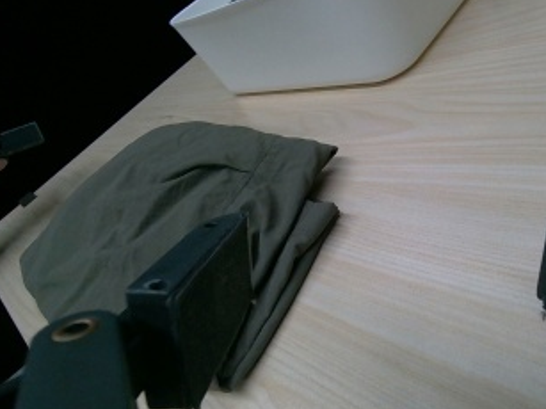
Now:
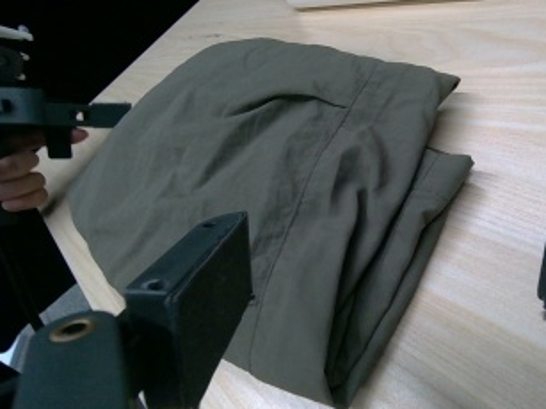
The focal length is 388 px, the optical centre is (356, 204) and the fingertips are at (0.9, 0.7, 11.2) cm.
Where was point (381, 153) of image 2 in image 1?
[272, 205]
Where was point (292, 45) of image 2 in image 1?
[218, 126]
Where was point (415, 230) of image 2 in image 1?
[290, 258]
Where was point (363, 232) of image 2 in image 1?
[256, 262]
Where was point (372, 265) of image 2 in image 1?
[263, 286]
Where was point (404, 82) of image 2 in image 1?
[293, 152]
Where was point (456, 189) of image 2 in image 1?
[323, 227]
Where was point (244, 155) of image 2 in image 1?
[171, 212]
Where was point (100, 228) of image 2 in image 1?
[48, 282]
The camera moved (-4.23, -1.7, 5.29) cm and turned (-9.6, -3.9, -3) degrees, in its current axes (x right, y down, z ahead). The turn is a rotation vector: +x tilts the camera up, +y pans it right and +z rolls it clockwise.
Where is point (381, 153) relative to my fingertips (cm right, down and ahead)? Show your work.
In image 1: (272, 205)
Lens distortion: small
With the camera's turn undone = (272, 205) rotated by (9.6, 3.9, 3) degrees = (300, 136)
Shift in x = 300 - 381 = -81 px
Pixels from centre = 300 - 356 = -56 px
Depth = (focal length × move right - pixels from centre × move ahead) / shift = (388 × (-4.23) - (-56) × 5.29) / (-81) = (-1641.24 - (-296.24)) / (-81) = -1345 / (-81) = 16.6 cm
Right of the camera = (x - centre x) × depth / focal length = (381 - 356) × 16.6 / 388 = 1.1 cm
Down from the camera = (y - centre y) × depth / focal length = (153 - 204) × 16.6 / 388 = -2.2 cm
From the fingertips = (right, down, depth) - fingertips = (1.1, -2.2, 16.6) - (0.9, 0.7, 11.2) = (0.2, -2.9, 5.4) cm
Between the fingers? no
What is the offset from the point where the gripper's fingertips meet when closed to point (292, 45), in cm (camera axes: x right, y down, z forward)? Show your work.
In image 1: (218, 126)
Lens distortion: small
With the camera's turn undone = (218, 126) rotated by (9.6, 3.9, 3) degrees = (247, 51)
Shift in x = 247 - 292 = -45 px
Pixels from centre = 247 - 356 = -109 px
Depth = (focal length × move right - pixels from centre × move ahead) / shift = (388 × (-4.23) - (-109) × 5.29) / (-45) = (-1641.24 - (-576.61)) / (-45) = -1064.63 / (-45) = 23.7 cm
Right of the camera = (x - centre x) × depth / focal length = (292 - 356) × 23.7 / 388 = -3.9 cm
Down from the camera = (y - centre y) × depth / focal length = (45 - 204) × 23.7 / 388 = -9.7 cm
From the fingertips = (right, down, depth) - fingertips = (-3.9, -9.7, 23.7) - (0.9, 0.7, 11.2) = (-4.8, -10.4, 12.5) cm
Between the fingers? no
